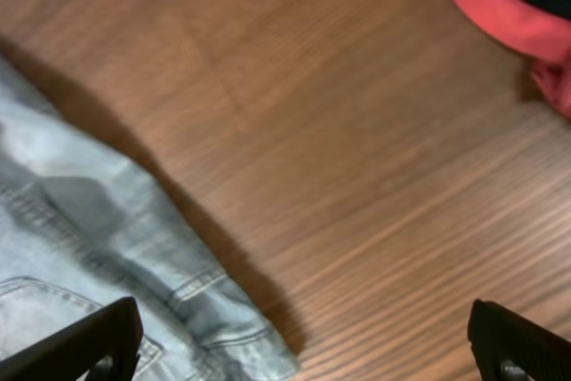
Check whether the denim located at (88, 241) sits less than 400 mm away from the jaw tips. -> yes
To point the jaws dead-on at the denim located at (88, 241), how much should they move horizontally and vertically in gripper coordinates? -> 162 mm to the left and 64 mm down
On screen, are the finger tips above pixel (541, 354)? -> yes
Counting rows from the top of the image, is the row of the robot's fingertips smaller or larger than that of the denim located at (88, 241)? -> larger
